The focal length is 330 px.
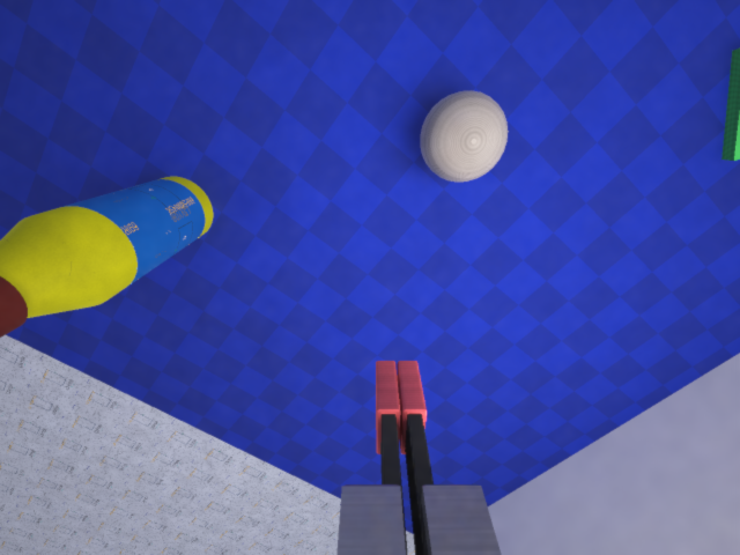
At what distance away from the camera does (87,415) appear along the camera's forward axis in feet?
4.58

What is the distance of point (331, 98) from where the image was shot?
0.24 m

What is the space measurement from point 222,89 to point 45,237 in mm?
151

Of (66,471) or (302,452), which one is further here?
(66,471)

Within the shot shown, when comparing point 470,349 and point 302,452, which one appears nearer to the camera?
point 470,349

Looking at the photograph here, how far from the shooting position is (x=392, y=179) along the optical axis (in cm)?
26.4

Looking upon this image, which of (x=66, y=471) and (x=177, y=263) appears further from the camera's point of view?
(x=66, y=471)

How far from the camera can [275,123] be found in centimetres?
24.7

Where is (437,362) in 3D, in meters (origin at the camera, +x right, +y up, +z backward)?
(0.070, -0.088, -0.344)

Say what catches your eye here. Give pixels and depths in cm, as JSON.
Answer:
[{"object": "ball", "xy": [464, 135], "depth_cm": 19.8}, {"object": "bottle", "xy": [96, 248], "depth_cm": 16.4}]

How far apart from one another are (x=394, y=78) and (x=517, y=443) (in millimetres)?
408

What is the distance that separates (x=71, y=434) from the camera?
4.750 feet

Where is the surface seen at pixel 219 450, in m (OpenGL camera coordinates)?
(-0.677, -0.775, -1.484)

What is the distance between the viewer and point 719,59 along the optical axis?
0.746ft

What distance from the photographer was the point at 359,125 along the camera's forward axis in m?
0.25

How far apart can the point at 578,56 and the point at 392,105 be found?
5.14 inches

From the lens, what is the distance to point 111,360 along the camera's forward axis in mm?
347

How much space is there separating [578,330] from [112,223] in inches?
15.04
